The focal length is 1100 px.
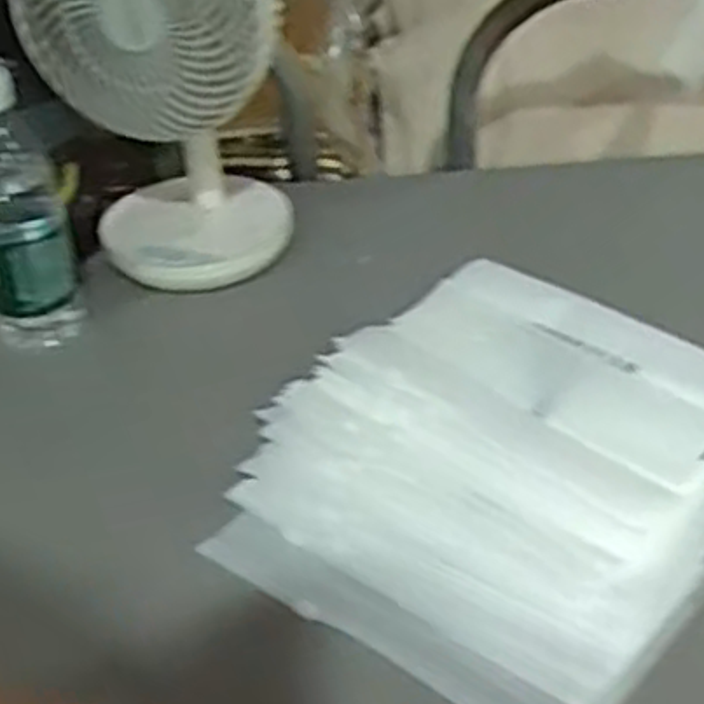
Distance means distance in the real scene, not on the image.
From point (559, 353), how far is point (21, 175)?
344 millimetres

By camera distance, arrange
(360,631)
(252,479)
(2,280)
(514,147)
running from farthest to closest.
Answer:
(514,147)
(2,280)
(252,479)
(360,631)

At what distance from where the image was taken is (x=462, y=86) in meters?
0.926

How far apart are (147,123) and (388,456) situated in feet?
0.975

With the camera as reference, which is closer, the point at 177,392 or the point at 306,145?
the point at 177,392

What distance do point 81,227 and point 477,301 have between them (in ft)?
0.978

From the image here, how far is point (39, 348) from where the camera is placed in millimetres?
752

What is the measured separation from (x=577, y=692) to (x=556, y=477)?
5.62 inches

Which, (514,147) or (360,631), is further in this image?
(514,147)

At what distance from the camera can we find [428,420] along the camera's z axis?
627 mm

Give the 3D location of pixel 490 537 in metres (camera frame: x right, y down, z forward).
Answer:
(0.071, 0.095, 0.556)

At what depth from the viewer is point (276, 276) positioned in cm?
77.6

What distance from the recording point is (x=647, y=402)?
2.075ft

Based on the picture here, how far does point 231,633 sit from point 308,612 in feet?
0.150

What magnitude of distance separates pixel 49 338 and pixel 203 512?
0.693ft

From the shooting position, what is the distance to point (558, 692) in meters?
0.478

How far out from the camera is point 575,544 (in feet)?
1.802

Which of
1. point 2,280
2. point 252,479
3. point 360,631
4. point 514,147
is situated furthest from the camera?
point 514,147

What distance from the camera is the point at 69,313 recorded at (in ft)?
2.408

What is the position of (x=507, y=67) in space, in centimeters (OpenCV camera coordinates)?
(13.5, -24.6, 96.7)

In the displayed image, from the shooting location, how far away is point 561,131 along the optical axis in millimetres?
1078

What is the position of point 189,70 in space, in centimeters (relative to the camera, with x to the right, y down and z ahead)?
(-10.1, -17.6, 70.6)

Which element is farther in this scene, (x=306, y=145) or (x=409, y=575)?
(x=306, y=145)
